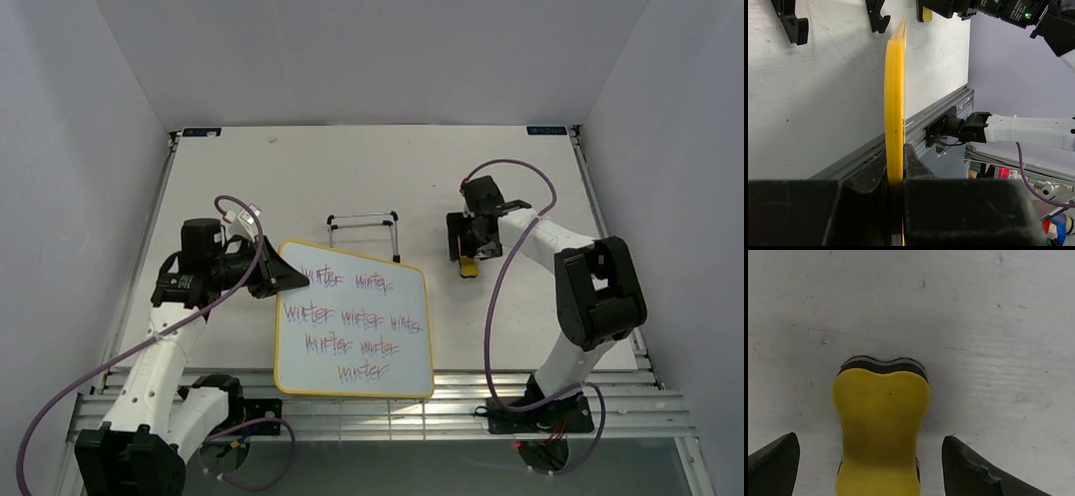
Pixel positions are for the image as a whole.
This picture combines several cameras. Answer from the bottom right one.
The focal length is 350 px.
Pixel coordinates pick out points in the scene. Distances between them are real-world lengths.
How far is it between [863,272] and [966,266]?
41 millimetres

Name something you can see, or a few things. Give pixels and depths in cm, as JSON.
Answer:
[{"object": "eraser", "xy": [878, 439], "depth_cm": 15.1}]

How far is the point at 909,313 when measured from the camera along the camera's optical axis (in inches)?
6.00

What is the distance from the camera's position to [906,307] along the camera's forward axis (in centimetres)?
15.1

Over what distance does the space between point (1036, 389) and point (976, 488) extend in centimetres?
8.5

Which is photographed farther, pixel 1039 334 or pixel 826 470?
pixel 826 470

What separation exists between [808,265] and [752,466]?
8.4 cm

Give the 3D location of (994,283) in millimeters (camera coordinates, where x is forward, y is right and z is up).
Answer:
(149, 33, 36)

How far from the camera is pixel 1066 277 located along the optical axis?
15.0cm

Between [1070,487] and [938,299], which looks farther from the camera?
[1070,487]

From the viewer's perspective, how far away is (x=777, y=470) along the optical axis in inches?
4.60

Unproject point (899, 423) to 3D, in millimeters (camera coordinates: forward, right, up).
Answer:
(149, -5, -22)

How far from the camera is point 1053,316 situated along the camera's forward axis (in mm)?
155

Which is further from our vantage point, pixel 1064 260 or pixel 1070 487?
pixel 1070 487

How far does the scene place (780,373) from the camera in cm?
15.9

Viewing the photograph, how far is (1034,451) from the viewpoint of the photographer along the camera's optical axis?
179 mm

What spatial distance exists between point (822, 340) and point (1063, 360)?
0.11 meters

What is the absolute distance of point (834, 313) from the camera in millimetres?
151
